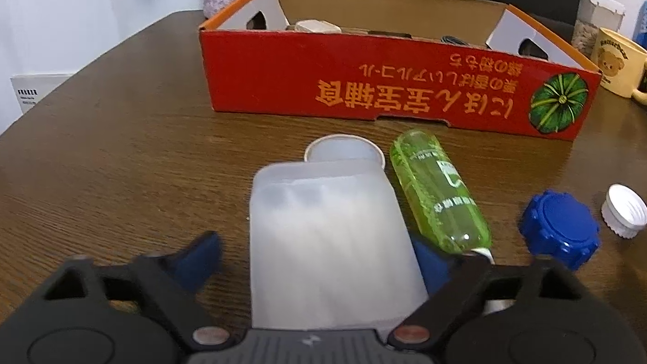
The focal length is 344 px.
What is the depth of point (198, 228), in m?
0.178
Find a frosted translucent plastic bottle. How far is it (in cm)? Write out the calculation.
Position in the image: (329, 243)
Edges: (250, 250), (412, 247)
Size in the image = sqrt((412 - 250)^2 + (250 - 247)^2) = 162 px
Physical size: about 5.9 cm
Distance = focal length * physical size / size in the image = 344 * 5.9 / 162 = 12.5 cm
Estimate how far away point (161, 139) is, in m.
0.246
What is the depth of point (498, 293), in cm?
8.0
